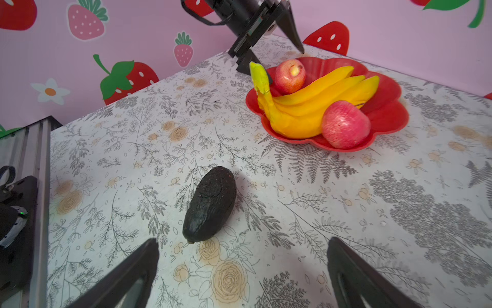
If you covered the right half of this photo with your hand, would most of the red flower-shaped fruit bowl @ x=387, y=113 still be visible?
No
Because of the red flower-shaped fruit bowl @ x=387, y=113, which side of the frame is the risky lane, right or left?
Right
